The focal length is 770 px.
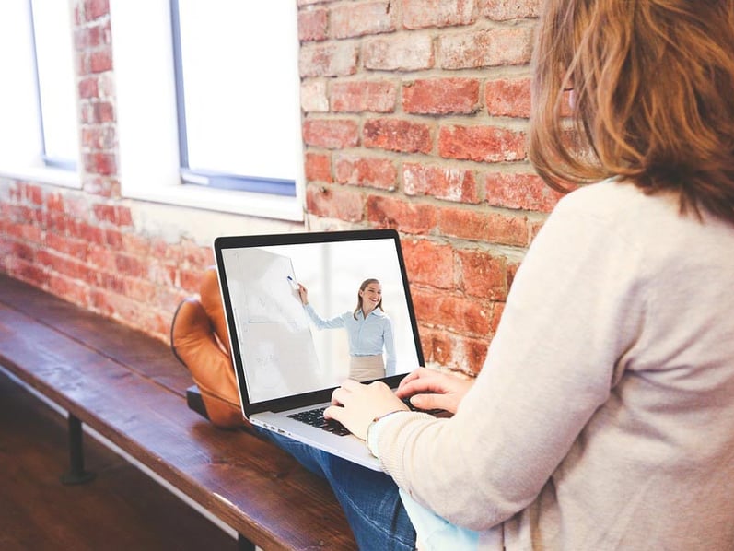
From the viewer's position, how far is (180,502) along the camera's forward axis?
2.38 meters

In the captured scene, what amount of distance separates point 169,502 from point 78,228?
1.24 m

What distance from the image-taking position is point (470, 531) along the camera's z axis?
972mm

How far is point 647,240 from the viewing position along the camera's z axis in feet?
2.48

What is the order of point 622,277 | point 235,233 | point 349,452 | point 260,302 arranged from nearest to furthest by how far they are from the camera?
point 622,277, point 349,452, point 260,302, point 235,233

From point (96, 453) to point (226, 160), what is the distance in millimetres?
1136

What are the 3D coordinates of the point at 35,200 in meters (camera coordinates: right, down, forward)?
(-1.44, -0.33, 3.34)

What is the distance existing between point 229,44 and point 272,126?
1.06 feet

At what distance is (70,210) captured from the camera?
10.1 feet

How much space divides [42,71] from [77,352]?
64.2 inches

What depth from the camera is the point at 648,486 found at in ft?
2.76

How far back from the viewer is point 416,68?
164cm

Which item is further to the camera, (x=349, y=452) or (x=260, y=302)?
(x=260, y=302)

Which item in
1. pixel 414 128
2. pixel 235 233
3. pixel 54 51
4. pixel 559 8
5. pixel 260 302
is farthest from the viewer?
pixel 54 51

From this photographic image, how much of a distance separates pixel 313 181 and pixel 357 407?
0.94 meters

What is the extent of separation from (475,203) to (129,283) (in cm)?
165

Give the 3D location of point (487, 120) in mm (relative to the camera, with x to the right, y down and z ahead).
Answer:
(239, -307, 1518)

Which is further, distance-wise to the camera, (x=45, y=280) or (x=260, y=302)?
(x=45, y=280)

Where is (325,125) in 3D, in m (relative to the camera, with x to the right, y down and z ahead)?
(-0.10, -0.37, 1.91)

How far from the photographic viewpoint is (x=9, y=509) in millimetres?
2282

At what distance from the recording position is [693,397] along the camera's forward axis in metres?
0.80

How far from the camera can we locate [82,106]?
2.85 metres
